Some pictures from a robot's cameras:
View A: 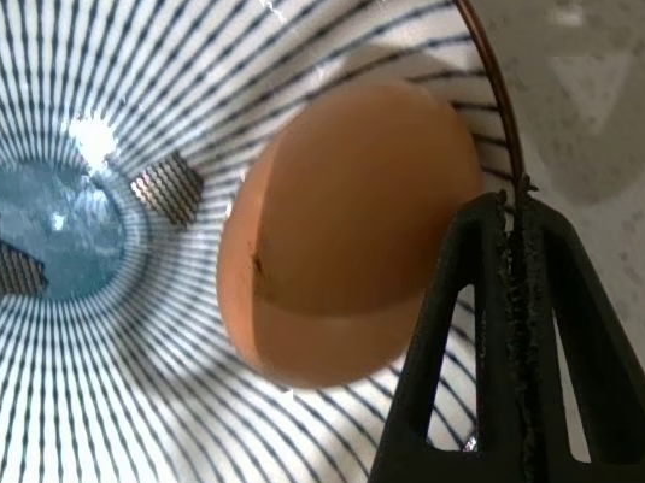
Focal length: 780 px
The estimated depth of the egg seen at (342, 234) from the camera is 127 mm.
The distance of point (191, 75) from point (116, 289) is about 49 mm.
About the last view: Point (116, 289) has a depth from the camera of 171 mm.
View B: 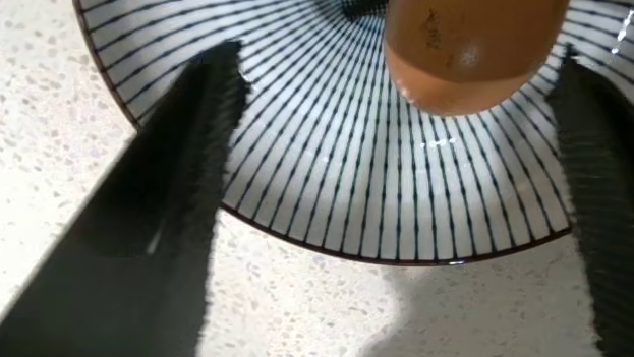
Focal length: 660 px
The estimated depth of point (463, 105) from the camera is 167 mm.
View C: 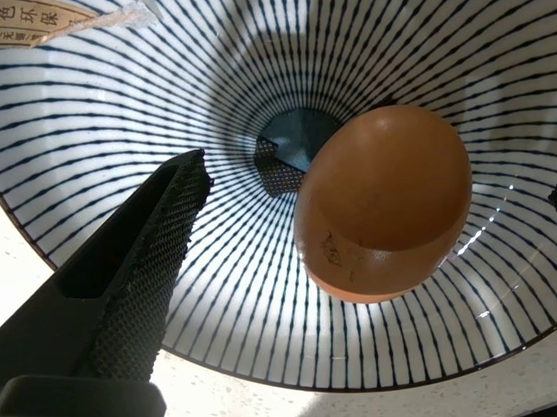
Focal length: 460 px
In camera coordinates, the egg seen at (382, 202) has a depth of 101 mm.
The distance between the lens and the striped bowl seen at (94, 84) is 141 mm.
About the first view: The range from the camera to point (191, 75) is 154 mm.
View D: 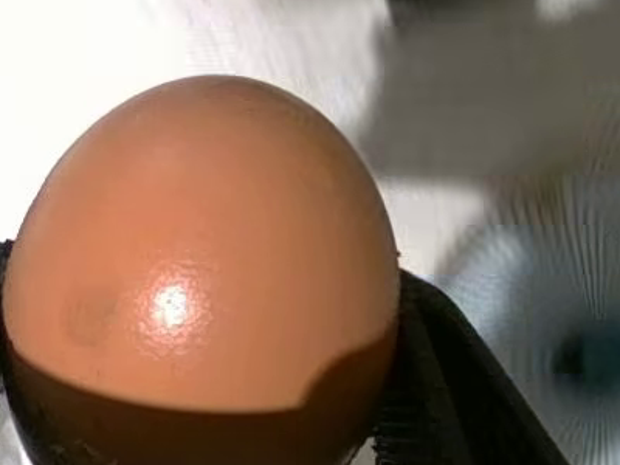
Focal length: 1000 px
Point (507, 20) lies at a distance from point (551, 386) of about 160 mm.
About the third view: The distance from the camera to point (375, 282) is 113 mm.
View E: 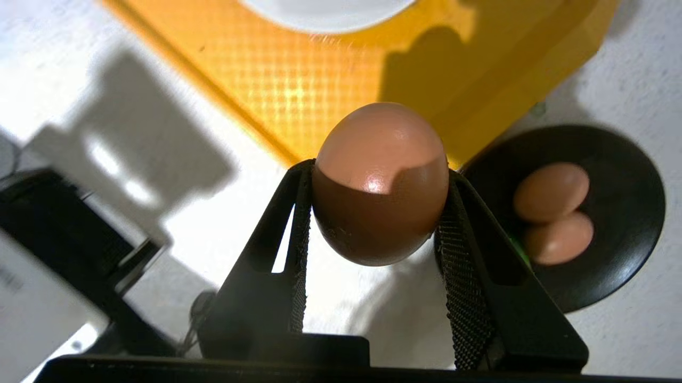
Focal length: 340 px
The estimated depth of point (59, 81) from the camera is 293 mm.
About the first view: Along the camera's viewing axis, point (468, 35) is 128 mm out.
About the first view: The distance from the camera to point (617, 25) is 154 mm.
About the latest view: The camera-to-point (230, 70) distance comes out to 279 mm.
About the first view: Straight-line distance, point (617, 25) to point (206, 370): 115 mm.
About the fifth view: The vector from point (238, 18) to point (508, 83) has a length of 208 mm.
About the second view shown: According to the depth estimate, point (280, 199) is 220 mm from the camera.
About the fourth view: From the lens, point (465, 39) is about 454 mm away.
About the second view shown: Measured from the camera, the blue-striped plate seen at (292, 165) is 220 mm away.
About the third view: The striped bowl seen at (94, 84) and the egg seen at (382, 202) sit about 93 mm from each other.
